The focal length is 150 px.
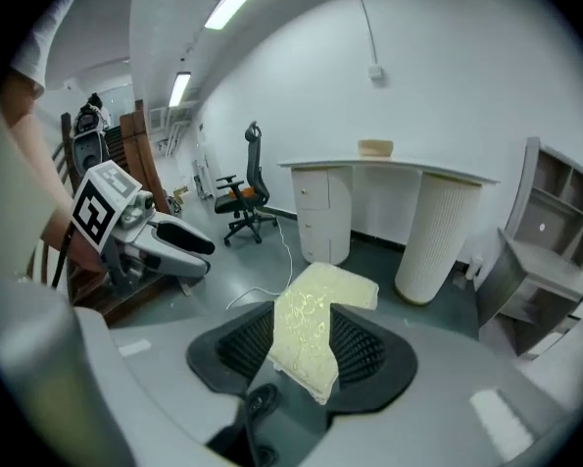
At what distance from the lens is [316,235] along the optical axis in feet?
3.20

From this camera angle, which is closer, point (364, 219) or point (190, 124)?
point (364, 219)

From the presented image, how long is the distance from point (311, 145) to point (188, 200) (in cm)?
436.0

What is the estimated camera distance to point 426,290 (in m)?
0.63

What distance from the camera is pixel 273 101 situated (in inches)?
42.48

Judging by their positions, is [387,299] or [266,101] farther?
[266,101]

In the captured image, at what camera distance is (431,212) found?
0.47m

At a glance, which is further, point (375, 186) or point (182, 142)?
point (182, 142)

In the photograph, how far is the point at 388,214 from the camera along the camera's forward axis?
1.01m

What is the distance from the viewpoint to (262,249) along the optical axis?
4.969 feet

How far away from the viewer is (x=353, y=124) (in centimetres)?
80.0

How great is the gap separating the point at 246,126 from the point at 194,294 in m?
1.84

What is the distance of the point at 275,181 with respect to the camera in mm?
1645

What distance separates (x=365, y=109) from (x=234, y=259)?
1.66 metres

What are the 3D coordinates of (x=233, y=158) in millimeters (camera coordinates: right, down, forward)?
(-857, -1092, 1981)

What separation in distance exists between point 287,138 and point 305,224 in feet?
2.76

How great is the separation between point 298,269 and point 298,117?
49.76 inches

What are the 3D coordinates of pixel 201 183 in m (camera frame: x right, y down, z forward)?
(-2.424, -1.312, 3.571)

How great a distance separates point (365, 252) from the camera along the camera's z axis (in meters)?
1.20

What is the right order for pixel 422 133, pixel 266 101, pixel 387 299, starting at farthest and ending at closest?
1. pixel 266 101
2. pixel 387 299
3. pixel 422 133

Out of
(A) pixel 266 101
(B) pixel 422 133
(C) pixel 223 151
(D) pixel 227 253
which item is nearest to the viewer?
(B) pixel 422 133

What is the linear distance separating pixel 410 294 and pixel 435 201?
0.62 metres

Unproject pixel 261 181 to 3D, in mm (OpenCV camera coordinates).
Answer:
(-340, -569, 1588)
